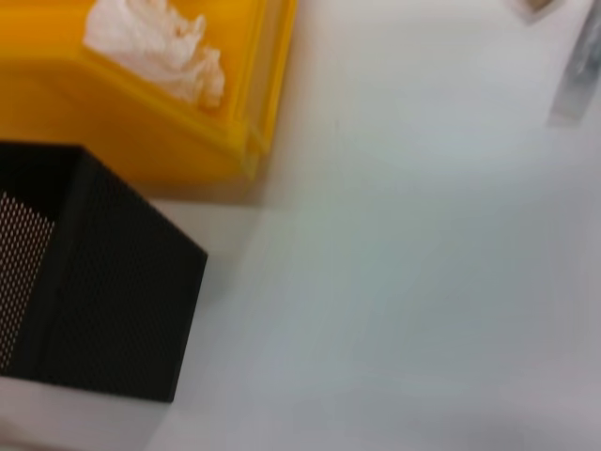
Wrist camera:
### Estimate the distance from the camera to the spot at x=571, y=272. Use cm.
23.8

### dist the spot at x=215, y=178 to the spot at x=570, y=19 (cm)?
18.7

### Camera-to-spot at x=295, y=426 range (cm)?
24.1

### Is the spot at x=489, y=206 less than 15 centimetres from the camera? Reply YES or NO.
NO

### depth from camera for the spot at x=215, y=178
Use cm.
26.6

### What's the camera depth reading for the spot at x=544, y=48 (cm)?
27.6

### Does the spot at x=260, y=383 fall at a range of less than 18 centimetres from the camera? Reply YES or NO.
NO

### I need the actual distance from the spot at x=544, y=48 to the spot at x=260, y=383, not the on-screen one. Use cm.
20.6

